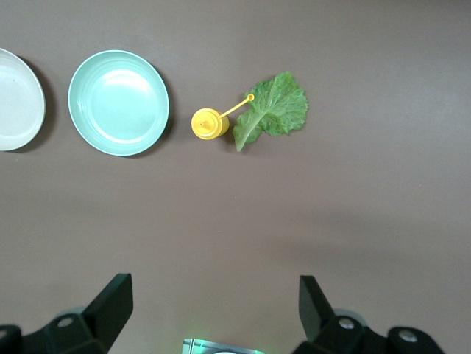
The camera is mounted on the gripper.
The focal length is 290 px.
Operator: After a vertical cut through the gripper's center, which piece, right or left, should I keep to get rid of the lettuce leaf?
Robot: Left.
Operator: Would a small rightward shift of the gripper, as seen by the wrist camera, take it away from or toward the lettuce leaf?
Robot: Toward.
